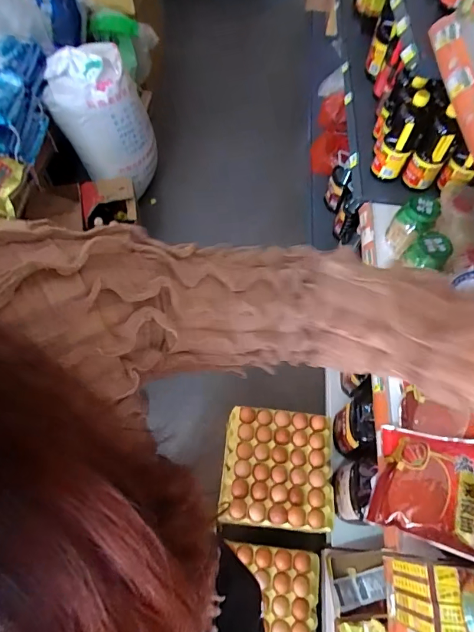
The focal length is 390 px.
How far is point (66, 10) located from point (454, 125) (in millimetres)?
1619

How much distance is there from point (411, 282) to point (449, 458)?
1.888 ft

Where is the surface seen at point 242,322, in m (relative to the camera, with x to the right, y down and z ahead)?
(0.004, 0.004, 0.266)

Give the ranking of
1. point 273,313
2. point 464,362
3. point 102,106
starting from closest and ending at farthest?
1. point 464,362
2. point 273,313
3. point 102,106

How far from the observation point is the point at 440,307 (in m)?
0.251

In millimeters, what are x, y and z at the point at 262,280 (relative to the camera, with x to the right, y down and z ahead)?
(19, -26, 289)

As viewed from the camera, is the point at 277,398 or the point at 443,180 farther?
the point at 277,398

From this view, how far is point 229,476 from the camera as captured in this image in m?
1.060

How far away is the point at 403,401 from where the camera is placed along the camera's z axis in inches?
33.52

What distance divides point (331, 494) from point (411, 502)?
1.190 ft

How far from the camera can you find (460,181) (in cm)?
110.1

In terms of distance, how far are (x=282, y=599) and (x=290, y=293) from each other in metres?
0.995

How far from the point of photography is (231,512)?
1006 millimetres

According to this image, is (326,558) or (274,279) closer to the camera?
(274,279)

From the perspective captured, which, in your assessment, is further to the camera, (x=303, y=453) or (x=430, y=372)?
(x=303, y=453)

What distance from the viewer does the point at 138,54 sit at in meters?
1.780

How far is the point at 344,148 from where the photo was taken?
5.566 ft

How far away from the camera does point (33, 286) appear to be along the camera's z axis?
0.174 meters

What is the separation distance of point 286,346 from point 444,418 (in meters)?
0.621

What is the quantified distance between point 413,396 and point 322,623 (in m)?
0.681

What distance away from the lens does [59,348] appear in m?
0.176

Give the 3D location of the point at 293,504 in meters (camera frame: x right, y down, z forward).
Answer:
(0.149, 0.497, 1.030)

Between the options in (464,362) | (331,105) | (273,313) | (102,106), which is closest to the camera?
(464,362)
